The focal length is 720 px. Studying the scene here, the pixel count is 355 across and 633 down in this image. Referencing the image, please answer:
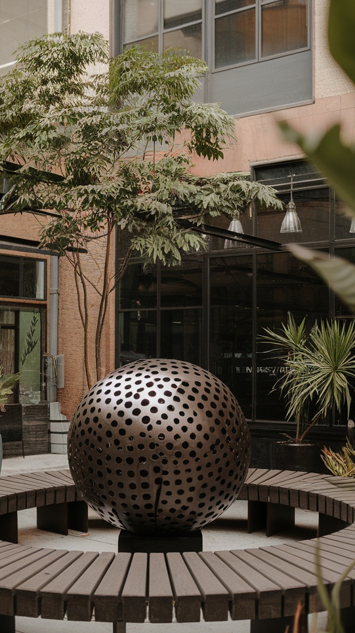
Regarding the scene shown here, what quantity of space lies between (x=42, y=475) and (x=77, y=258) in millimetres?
5601

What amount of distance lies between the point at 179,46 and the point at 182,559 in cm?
1162

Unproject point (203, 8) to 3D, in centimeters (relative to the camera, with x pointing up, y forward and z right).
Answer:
(550, 1310, 46)

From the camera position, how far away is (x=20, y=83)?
383 inches

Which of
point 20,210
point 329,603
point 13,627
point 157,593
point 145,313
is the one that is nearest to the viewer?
point 329,603

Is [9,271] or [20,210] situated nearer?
[20,210]

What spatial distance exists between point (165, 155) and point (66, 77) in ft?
5.81

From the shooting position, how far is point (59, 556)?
3723 millimetres

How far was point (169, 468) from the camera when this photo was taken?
408cm

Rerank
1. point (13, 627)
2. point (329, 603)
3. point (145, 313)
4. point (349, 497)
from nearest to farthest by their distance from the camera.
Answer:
point (329, 603)
point (13, 627)
point (349, 497)
point (145, 313)

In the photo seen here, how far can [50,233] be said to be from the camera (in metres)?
9.96

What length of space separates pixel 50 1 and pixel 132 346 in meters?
7.59

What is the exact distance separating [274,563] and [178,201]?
715cm

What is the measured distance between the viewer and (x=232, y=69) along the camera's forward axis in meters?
12.6

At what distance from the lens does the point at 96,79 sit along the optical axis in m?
10.5

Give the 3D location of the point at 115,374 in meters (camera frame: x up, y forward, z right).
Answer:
(-0.37, 4.49, -0.39)

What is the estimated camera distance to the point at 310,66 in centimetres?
1162

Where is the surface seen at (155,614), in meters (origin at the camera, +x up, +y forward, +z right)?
(-1.32, 3.11, -0.10)

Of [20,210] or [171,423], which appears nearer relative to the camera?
[171,423]

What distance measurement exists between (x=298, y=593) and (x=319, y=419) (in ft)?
26.0

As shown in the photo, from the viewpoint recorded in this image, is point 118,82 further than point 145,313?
No

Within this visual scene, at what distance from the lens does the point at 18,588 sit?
10.3ft

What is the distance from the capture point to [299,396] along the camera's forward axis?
8.84 metres
